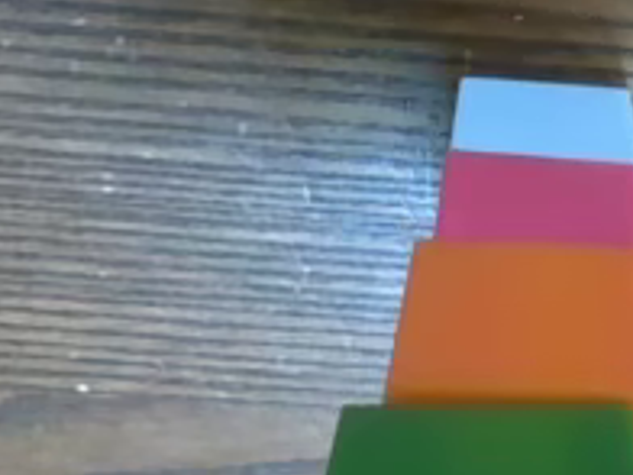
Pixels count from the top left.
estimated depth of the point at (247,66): 16.2 cm
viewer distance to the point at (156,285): 18.4 cm
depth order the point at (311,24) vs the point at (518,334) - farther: the point at (311,24)
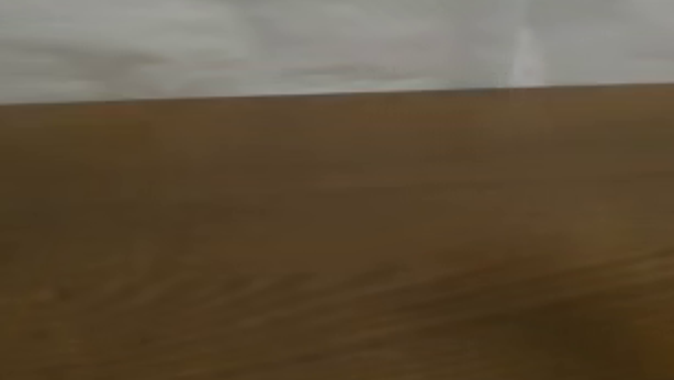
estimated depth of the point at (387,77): 65.0 cm
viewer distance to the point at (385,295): 40.1 cm
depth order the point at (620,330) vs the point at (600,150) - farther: the point at (600,150)
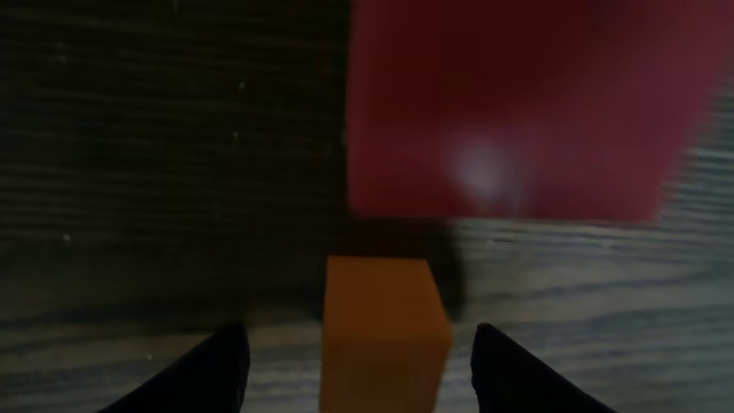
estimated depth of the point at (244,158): 8.0 cm
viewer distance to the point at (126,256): 9.0 cm
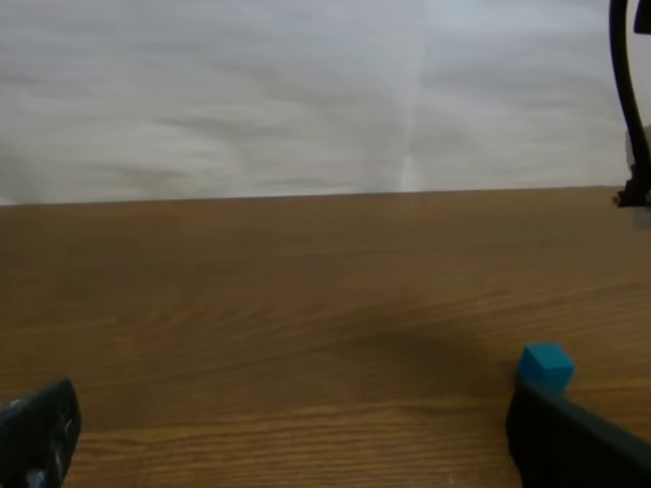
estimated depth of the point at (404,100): 61.6 cm
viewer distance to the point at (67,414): 9.1 cm
